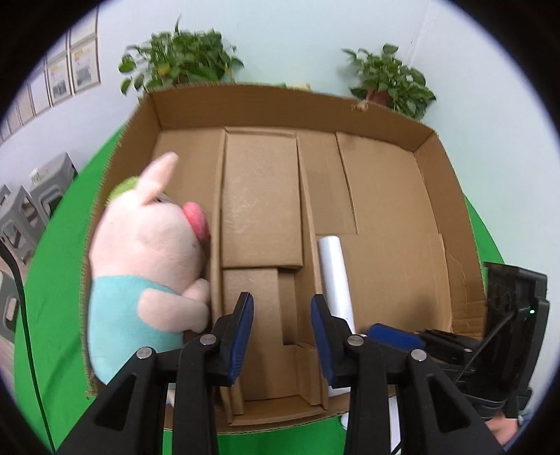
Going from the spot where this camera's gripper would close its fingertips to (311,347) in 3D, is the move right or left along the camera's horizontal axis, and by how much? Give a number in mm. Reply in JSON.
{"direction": "right", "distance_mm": 24}

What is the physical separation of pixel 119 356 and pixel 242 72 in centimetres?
109.1

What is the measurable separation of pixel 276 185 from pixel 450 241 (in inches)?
11.05

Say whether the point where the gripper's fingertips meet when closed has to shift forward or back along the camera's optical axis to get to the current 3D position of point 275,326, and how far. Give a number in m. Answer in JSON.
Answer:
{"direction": "forward", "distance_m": 0.044}

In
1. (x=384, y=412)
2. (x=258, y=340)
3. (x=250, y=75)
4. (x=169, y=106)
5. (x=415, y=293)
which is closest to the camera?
(x=384, y=412)

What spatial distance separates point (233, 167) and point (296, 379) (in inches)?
7.69

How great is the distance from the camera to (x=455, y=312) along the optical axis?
0.239 m

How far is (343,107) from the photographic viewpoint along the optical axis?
252mm

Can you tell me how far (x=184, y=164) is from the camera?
231mm

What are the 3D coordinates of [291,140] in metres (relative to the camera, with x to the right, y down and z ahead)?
(0.010, -0.104, 0.205)

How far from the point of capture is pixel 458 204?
245mm

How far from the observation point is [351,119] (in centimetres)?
27.0

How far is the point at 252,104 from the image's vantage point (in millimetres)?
236

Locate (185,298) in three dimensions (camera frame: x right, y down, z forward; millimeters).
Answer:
(-63, 36, 130)

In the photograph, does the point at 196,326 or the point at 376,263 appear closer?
the point at 196,326

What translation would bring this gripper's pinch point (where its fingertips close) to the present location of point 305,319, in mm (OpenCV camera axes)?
(21, 32, 49)

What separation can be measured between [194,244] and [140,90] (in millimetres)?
827

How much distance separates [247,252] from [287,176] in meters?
0.080

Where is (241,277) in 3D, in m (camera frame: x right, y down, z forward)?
(-0.034, 0.029, 0.181)

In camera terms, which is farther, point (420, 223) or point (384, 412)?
point (420, 223)

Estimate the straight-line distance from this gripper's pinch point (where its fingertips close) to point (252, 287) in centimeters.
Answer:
5.6

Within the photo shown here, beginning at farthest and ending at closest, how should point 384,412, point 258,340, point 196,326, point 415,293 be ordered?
point 415,293 > point 258,340 > point 196,326 > point 384,412

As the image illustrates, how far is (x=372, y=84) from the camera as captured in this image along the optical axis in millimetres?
695

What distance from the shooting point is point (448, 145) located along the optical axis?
24.41 inches

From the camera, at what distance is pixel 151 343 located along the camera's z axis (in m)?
0.100

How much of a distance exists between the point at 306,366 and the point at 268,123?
0.291 m
